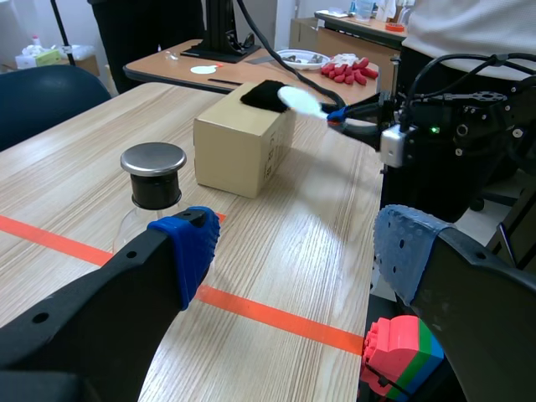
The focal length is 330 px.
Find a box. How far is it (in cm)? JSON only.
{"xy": [243, 141], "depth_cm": 42.7}
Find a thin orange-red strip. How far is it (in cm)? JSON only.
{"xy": [291, 322], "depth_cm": 32.4}
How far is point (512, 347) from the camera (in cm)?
7.3
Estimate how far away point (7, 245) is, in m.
0.376
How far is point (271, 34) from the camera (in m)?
2.761
